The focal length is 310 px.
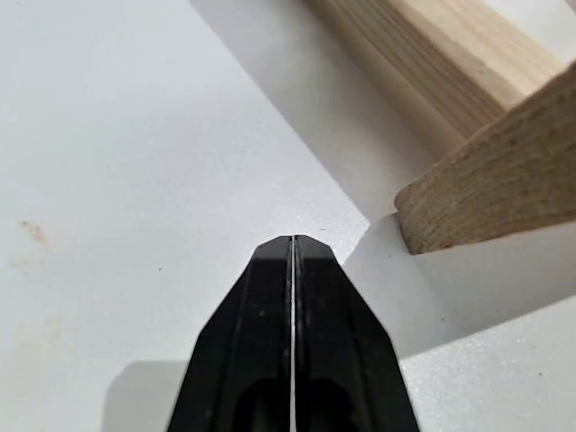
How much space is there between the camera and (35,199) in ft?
0.410

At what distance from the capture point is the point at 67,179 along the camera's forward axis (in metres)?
0.129

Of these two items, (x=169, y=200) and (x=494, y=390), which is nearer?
(x=494, y=390)

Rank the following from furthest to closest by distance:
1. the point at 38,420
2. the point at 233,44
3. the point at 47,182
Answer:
the point at 233,44 > the point at 47,182 > the point at 38,420

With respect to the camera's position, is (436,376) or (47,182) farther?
(47,182)

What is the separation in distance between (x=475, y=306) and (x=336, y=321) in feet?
0.248

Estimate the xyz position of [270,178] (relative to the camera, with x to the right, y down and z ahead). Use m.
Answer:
(-0.007, -0.016, 0.130)

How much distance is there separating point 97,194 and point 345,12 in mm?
133

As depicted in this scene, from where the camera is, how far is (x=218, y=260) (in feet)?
0.380

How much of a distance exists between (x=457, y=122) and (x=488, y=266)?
56mm

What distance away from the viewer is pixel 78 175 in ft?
0.425

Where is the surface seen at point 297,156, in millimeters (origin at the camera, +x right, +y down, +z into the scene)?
(4, -25, 134)

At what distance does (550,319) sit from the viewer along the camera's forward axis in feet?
0.352

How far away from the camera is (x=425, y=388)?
0.099m

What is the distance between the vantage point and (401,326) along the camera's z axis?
10.7cm

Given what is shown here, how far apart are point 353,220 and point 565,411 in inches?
3.70

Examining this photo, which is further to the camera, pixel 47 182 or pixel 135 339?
pixel 47 182

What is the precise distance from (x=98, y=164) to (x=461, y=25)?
0.152 metres

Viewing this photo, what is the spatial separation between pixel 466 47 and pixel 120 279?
151 millimetres

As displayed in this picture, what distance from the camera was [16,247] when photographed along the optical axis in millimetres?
117

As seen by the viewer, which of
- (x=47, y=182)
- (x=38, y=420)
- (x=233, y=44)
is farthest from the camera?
(x=233, y=44)

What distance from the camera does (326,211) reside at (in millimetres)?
124

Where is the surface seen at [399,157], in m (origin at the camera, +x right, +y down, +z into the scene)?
(0.048, -0.025, 0.134)
